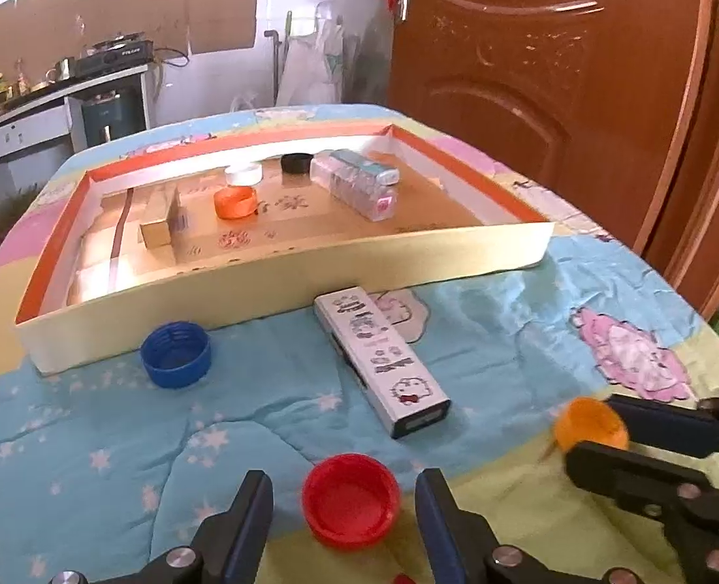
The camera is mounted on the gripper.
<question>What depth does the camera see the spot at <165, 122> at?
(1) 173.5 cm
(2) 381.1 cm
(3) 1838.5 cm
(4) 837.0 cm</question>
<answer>(1)</answer>
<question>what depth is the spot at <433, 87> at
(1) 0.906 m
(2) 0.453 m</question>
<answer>(1)</answer>
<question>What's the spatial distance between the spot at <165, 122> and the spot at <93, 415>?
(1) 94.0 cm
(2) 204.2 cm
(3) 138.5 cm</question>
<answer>(2)</answer>
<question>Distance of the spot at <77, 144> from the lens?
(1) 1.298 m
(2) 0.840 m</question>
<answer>(1)</answer>
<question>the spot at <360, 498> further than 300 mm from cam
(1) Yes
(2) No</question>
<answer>(2)</answer>
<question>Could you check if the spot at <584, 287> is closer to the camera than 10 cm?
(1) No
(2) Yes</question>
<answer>(1)</answer>
